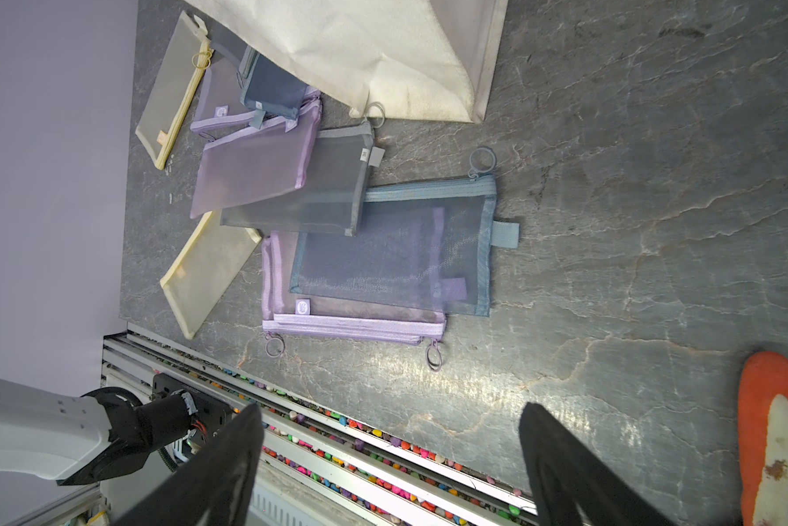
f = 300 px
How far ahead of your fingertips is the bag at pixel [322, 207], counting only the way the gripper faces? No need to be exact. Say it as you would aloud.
twenty-five centimetres
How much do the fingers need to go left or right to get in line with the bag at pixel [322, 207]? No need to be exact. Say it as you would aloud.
left: eight centimetres
